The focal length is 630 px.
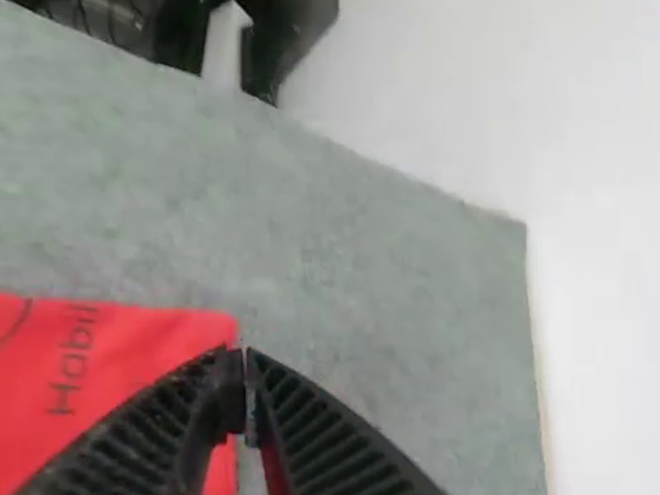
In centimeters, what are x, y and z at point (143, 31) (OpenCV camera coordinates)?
(-40.7, -47.3, 136.7)

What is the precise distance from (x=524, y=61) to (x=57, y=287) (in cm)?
49.8

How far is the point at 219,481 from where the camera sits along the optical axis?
332mm

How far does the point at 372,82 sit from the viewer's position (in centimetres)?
85.4

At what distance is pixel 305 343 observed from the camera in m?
0.422

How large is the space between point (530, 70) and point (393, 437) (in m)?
0.394

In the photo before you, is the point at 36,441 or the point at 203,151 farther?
the point at 203,151

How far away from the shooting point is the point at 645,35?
541 mm

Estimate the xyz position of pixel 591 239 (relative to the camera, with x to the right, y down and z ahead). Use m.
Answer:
(0.214, -0.006, 0.539)

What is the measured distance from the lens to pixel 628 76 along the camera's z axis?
1.792 feet

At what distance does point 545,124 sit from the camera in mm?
605

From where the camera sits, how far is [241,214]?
43.3 centimetres

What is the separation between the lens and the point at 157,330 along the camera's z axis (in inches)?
13.81

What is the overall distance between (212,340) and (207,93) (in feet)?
0.626

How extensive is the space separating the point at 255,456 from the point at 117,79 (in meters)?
0.264

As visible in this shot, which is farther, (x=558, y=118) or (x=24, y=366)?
(x=558, y=118)

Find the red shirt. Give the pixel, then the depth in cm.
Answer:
(24, 372), 30.9 cm
